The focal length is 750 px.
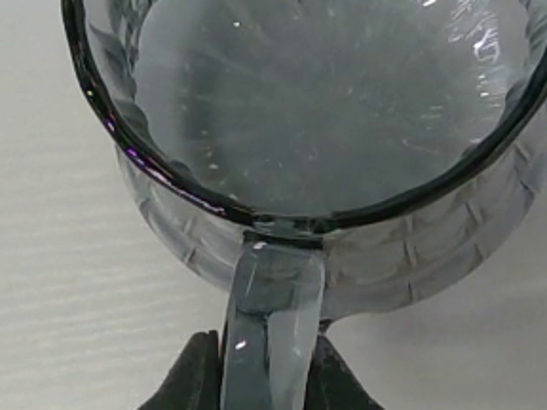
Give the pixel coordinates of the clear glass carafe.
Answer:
(321,35)

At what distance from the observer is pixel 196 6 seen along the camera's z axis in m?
0.171

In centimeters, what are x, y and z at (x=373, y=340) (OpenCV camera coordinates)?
(2.7, 3.7, 20.2)

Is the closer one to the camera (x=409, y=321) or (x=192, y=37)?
(x=192, y=37)

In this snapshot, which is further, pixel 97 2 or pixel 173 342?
pixel 173 342

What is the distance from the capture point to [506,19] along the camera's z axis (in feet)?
0.532

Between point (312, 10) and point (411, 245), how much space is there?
0.210 ft

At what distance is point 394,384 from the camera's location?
201 millimetres

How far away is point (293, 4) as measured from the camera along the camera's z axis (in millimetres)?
176

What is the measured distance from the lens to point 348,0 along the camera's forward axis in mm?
175

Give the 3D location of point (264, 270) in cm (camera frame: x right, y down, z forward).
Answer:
(-0.1, 1.1, 12.6)

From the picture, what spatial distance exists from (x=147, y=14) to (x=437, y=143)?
0.070 m

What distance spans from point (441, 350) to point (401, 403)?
0.018 meters

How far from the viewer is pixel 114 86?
5.77 inches

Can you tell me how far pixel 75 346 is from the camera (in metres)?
0.206

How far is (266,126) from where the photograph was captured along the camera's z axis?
0.173 metres

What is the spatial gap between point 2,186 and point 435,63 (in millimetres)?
123
